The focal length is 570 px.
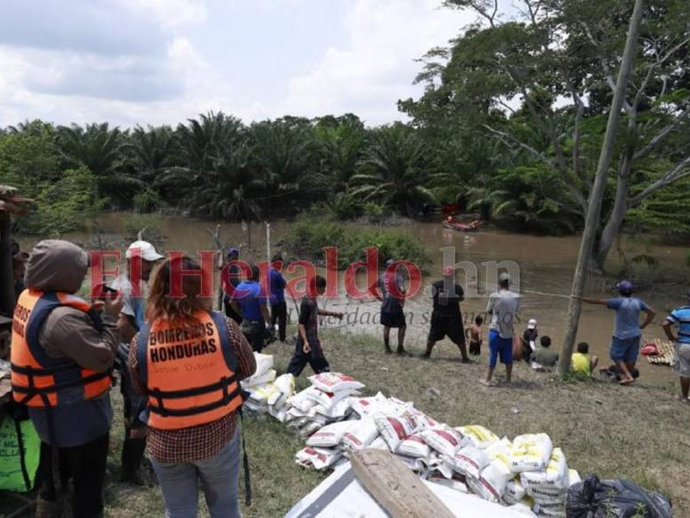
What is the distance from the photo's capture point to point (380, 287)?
867 cm

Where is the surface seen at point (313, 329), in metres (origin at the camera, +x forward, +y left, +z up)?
(6.27, 0.35, -0.78)

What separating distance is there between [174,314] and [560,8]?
31.6 feet

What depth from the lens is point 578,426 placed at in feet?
18.8

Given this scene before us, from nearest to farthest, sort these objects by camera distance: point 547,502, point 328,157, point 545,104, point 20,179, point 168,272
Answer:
1. point 168,272
2. point 547,502
3. point 545,104
4. point 20,179
5. point 328,157

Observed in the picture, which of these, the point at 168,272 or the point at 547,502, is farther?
the point at 547,502

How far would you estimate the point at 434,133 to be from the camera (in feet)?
38.9

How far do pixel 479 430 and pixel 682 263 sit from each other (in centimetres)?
2033

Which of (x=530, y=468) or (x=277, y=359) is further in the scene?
(x=277, y=359)

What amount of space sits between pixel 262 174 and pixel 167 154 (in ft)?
23.2

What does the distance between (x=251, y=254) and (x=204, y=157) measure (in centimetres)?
1119

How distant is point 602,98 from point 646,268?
7.87 metres

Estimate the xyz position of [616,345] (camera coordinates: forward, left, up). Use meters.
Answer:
(8.02, -3.79, -1.20)

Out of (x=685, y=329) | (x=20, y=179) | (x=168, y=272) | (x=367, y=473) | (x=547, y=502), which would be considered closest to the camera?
(x=168, y=272)

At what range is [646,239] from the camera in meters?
23.1

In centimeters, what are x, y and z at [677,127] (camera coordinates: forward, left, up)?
(1062, -614, 244)

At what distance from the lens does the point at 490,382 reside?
7197mm

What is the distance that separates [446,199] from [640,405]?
23.2 metres

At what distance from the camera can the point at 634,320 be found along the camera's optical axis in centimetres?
773

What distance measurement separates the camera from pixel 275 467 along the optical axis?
13.9 feet

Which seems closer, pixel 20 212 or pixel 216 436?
pixel 216 436

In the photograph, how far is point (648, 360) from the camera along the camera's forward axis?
10133 millimetres

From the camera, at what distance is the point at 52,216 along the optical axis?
721 inches
